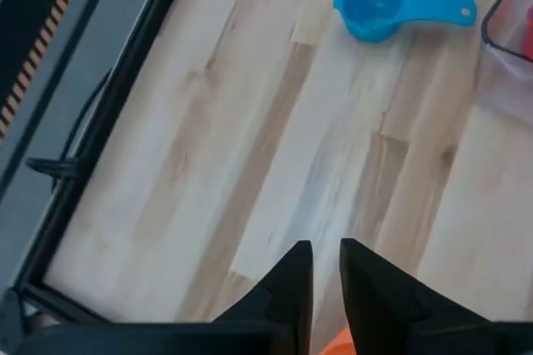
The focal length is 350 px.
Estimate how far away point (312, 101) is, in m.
0.38
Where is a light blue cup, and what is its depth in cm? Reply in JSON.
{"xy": [372, 17], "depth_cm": 36.0}
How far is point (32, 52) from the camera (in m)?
1.78
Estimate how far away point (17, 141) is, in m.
1.69
